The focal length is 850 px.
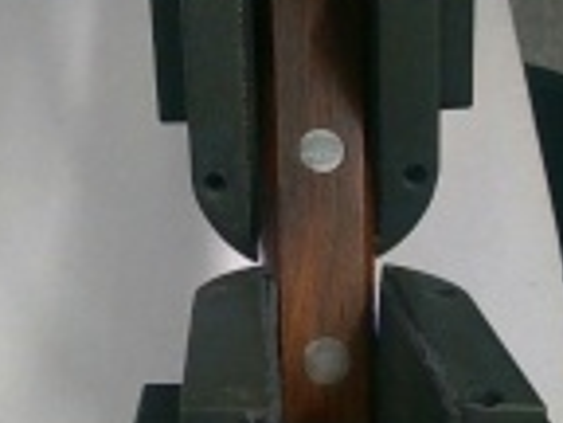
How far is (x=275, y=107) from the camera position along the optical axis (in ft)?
0.313

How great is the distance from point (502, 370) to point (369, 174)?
2.8cm

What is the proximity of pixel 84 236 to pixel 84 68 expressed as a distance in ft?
0.149

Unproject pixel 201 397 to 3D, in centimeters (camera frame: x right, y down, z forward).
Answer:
(-0.7, 1.6, 7.4)

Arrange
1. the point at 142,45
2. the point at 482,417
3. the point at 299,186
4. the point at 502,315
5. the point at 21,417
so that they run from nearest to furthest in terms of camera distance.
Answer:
the point at 482,417 < the point at 299,186 < the point at 21,417 < the point at 502,315 < the point at 142,45

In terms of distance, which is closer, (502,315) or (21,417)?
(21,417)

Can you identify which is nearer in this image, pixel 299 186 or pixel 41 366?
pixel 299 186

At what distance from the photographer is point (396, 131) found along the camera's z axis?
9.3 cm

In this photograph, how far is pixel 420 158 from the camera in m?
0.095

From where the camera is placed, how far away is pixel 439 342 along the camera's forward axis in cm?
8.2

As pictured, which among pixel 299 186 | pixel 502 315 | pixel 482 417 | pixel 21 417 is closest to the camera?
pixel 482 417

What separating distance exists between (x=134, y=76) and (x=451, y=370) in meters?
0.143

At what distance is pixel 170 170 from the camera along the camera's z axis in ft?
0.626

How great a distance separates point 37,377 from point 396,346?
0.098 metres

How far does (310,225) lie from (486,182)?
11.4 cm

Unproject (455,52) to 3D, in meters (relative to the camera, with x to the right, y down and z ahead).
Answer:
(0.019, -0.018, 0.098)

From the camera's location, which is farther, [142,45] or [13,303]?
[142,45]

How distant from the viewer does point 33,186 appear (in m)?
0.184

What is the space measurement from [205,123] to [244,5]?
13 millimetres

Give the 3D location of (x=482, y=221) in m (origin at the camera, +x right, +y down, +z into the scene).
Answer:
(0.045, 0.003, 0.193)

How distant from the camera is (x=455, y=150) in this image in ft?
0.664

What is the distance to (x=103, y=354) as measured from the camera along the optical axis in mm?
167

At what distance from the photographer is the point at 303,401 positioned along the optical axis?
0.304 feet
